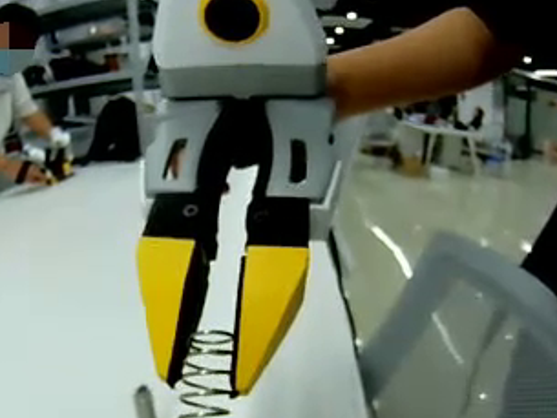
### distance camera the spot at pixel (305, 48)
6 in.

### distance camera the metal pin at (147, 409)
10 in.

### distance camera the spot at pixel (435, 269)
14 in.

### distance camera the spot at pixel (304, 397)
13 in.

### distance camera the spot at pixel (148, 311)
4 in.

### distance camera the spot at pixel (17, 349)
14 in.

